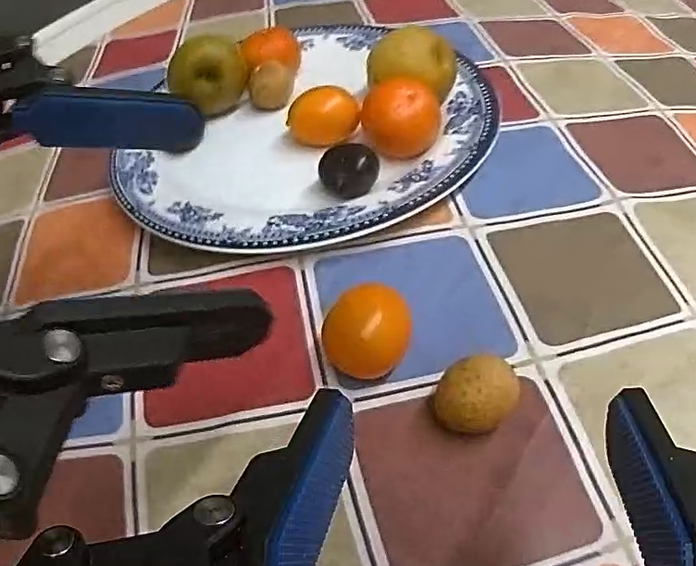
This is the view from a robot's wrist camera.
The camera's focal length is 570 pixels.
From the viewpoint of this photo, pixel (105, 77) is 391 mm away.
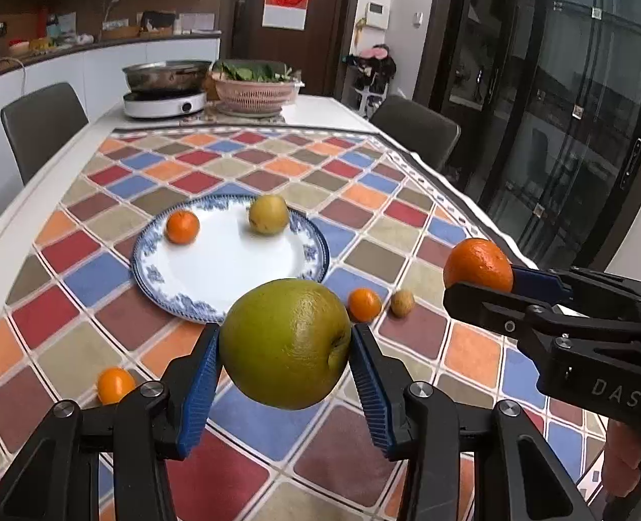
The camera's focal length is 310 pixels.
From the viewpoint of this photo, pixel (254, 25) is 1779 mm away.
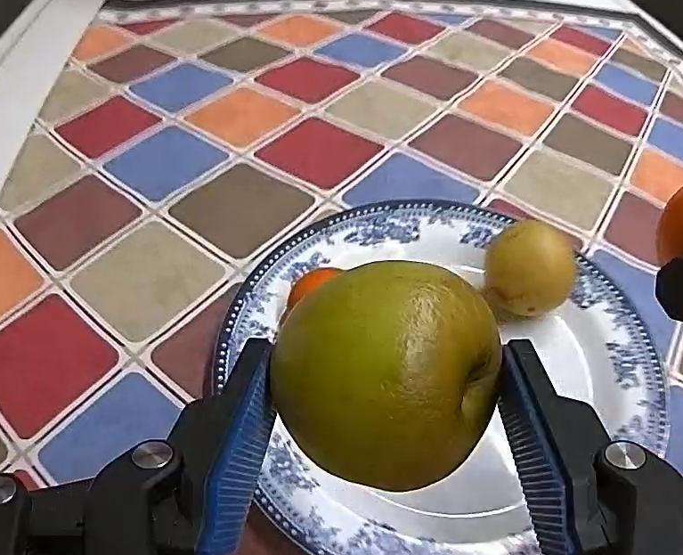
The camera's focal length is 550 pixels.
From the viewpoint of this photo, pixel (327, 264) is 287 mm away.
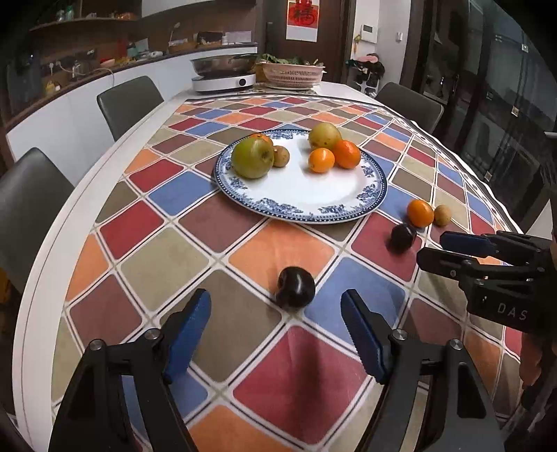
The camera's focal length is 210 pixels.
From the viewpoint of this photo, pixel (426, 381) is 103 mm away.
